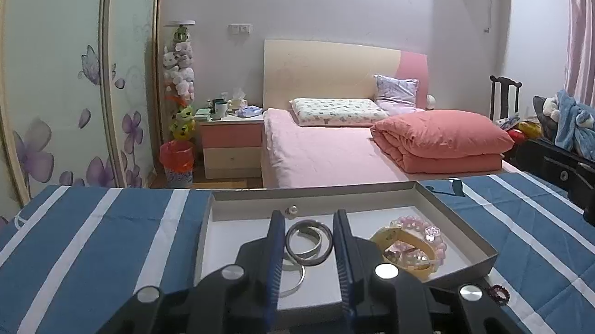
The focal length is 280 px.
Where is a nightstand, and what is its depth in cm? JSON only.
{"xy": [233, 140], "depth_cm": 192.7}
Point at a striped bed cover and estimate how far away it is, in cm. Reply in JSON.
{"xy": [103, 243], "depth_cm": 27.4}
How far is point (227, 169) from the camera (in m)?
1.99
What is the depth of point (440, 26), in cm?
231.0
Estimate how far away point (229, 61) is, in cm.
205.7
